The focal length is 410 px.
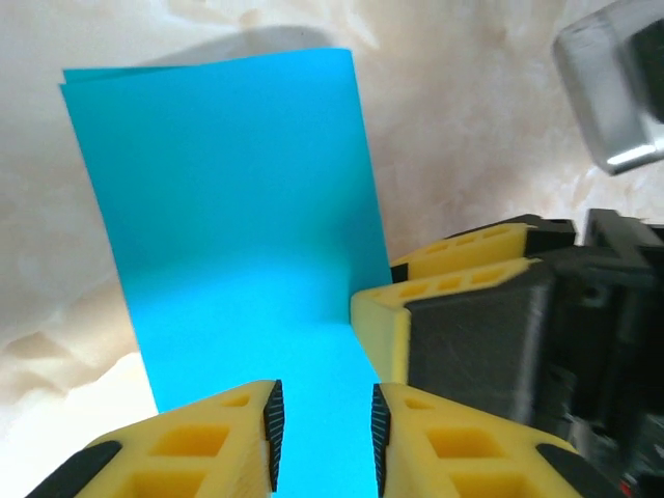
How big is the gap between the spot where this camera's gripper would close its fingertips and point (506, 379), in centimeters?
4.9

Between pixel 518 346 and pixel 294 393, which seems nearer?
pixel 518 346

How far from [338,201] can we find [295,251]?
25 millimetres

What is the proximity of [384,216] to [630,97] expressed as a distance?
0.311 ft

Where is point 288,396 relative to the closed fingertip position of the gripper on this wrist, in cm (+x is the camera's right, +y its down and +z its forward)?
(-1.5, 2.1, 6.1)

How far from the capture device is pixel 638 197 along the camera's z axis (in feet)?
0.982

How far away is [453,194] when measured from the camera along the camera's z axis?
19.6cm

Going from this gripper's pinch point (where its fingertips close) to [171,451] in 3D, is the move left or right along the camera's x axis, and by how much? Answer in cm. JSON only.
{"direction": "left", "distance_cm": 2.7}

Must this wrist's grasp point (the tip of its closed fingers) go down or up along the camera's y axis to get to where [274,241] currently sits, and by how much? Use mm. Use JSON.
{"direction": "up", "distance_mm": 38}

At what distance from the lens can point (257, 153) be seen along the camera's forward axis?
5.45 inches

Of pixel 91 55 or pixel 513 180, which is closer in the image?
pixel 91 55

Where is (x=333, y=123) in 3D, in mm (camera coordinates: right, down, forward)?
(3, -47, 148)

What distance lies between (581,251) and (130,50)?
5.57 inches

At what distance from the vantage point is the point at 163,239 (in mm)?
128

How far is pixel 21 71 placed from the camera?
0.350 ft

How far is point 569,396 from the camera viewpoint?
10.7cm

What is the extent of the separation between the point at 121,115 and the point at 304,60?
0.206 ft

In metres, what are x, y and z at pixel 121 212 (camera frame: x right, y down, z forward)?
(-0.061, -0.012, 0.122)

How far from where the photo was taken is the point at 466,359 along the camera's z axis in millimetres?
111

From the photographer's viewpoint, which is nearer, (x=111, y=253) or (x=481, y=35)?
(x=111, y=253)

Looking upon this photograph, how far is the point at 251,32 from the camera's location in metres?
0.138

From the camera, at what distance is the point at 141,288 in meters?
0.127

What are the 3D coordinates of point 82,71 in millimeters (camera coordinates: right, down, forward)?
(-68, -51, 114)

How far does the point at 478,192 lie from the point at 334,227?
9.3 cm

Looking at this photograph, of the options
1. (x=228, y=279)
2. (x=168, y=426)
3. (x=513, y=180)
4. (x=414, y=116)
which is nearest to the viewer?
(x=168, y=426)

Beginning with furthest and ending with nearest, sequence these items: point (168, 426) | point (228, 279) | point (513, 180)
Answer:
point (513, 180), point (228, 279), point (168, 426)

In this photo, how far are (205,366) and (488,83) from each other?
0.606ft
